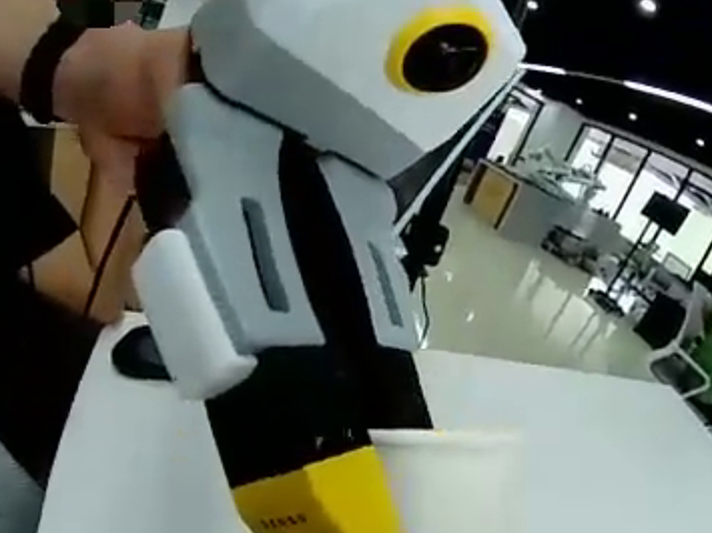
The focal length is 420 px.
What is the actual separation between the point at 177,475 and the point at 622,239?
17.455 feet

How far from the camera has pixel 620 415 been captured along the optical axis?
0.619 meters

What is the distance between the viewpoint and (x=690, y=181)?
413.9 centimetres

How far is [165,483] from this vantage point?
29.6 cm

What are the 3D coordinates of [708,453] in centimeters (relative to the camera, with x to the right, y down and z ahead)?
(75.6, 36.3, 60.1)

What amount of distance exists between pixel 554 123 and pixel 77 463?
21.243ft

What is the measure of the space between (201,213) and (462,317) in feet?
8.240

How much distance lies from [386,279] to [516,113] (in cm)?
633.6

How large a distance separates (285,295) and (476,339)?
2353mm

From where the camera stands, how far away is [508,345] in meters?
2.358

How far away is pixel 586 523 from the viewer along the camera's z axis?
372 millimetres

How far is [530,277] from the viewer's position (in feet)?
12.088

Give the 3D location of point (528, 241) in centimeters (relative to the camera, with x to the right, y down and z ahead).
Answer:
(192.8, -33.6, 451.1)

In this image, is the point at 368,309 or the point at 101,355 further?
the point at 101,355

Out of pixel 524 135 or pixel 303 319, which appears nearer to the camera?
pixel 303 319

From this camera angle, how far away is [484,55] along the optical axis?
9.8 cm

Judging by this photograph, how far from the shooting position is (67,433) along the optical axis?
300 mm

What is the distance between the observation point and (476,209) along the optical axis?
4783 mm

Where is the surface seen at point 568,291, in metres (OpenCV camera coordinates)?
(2.081, 0.185, 3.791)

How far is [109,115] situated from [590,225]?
521.4 centimetres

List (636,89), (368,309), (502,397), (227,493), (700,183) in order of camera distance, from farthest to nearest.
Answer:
(700,183) → (636,89) → (502,397) → (227,493) → (368,309)

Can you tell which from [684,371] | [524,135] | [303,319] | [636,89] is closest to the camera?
[303,319]

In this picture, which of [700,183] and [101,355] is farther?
[700,183]
